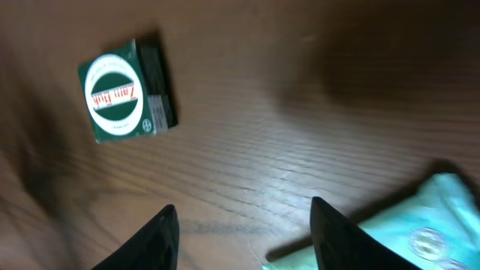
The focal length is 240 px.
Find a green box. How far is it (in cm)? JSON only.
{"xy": [124, 78], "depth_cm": 16.7}
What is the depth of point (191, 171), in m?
0.192
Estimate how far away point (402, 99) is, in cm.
13.0
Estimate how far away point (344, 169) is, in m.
0.148
